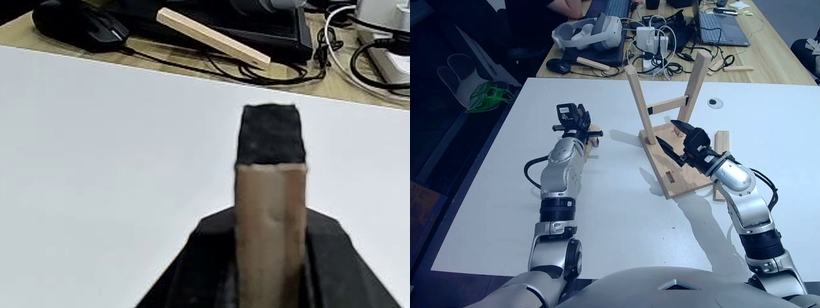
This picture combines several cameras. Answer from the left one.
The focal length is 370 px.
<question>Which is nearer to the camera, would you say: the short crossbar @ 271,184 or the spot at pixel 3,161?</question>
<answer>The short crossbar @ 271,184 is closer to the camera.</answer>
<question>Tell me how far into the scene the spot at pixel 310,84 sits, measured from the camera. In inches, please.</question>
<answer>About 18.4 in from the camera.</answer>
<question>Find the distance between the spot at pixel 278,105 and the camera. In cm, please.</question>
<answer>8.3 cm from the camera.</answer>
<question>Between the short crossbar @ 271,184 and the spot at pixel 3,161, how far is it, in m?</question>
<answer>Roughly 0.268 m in a straight line.</answer>
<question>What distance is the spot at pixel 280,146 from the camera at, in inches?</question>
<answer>Somewhere near 2.6 in.</answer>
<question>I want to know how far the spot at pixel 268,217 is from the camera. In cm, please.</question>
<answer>6.3 cm from the camera.</answer>
